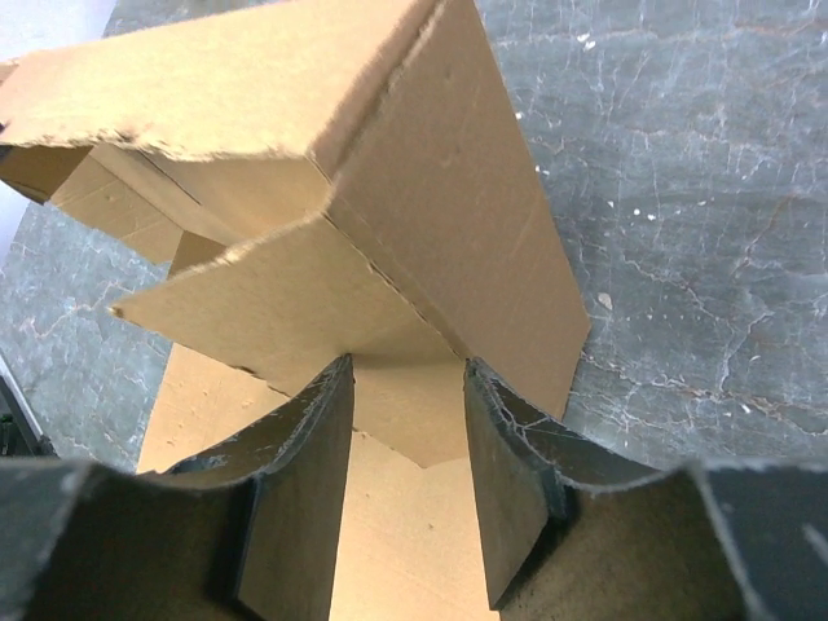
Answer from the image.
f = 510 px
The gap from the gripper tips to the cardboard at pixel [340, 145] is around 72mm.
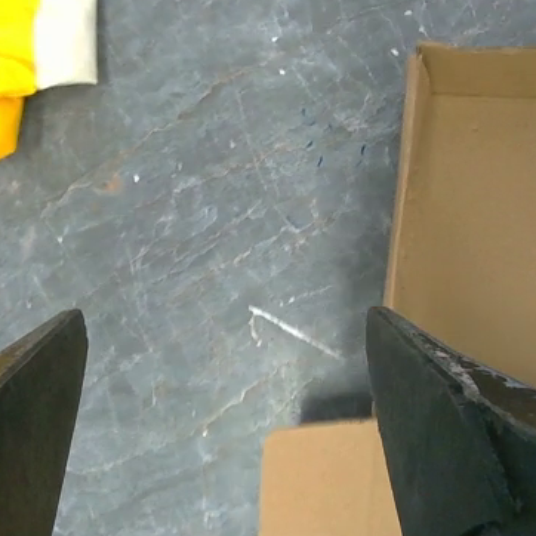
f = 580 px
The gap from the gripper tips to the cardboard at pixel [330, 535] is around 213mm.
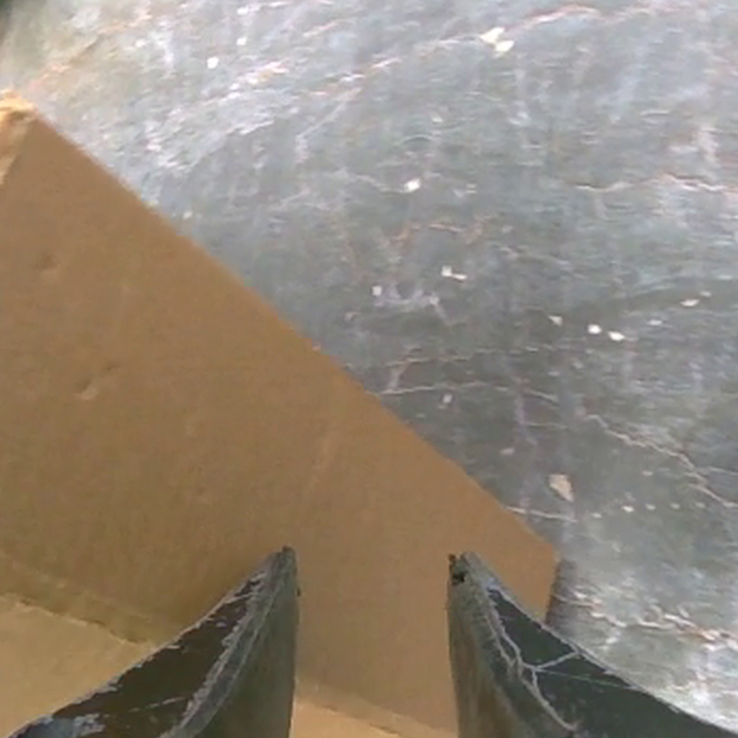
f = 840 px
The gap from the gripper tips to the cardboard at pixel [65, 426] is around 57mm.
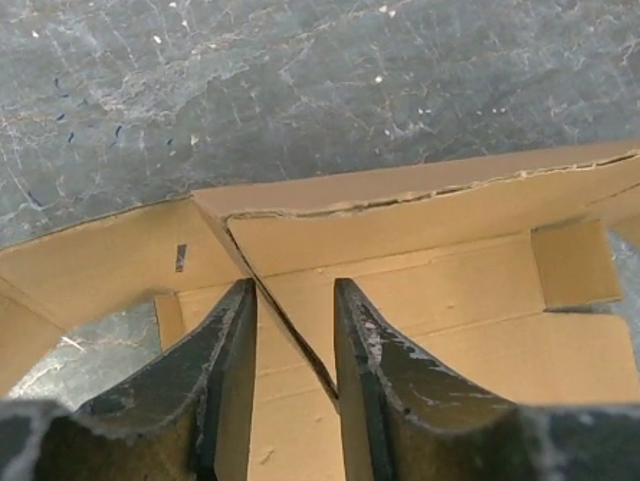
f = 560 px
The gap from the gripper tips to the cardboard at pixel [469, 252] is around 267mm.
